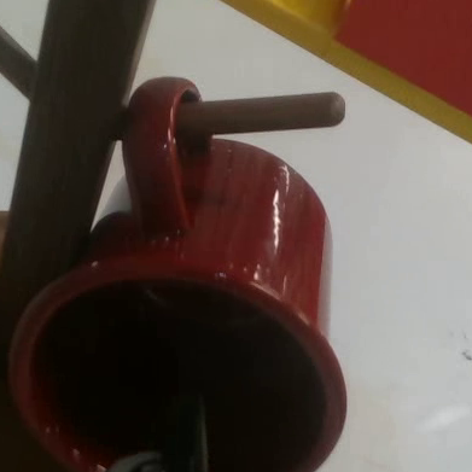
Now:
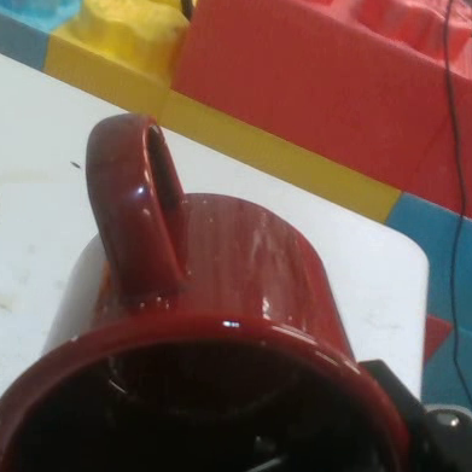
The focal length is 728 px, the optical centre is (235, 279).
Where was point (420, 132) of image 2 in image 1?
out of view
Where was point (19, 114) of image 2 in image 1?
[215, 48]
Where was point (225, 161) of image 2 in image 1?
[406, 113]
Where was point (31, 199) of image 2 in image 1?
hidden
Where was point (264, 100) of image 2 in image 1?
[430, 59]
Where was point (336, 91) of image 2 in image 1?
out of view
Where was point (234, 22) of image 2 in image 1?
out of view
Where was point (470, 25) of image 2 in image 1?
out of view
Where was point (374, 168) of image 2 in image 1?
out of view
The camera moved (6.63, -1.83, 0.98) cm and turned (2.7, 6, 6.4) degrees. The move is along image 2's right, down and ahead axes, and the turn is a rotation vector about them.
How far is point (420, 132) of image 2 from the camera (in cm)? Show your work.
Same point in image 1: out of view, so can't triangulate
Estimated depth ≈ 78.8 cm
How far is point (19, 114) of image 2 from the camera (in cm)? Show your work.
Same point in image 1: (215, 48)
Lens distortion: small
With the camera's turn undone = (215, 48) rotated by (-2.7, -6, -6.4) degrees = (115, 91)
Shift in x = 115 - 19 = 96 px
Pixels from centre = 115 - 235 = -120 px
Depth = (focal length * move right - pixels from centre * move ahead) / shift = (728 * 6.63 - (-120) * 0.98) / 96 = (4826.64 - (-117.6)) / 96 = 4944.24 / 96 = 51.5 cm
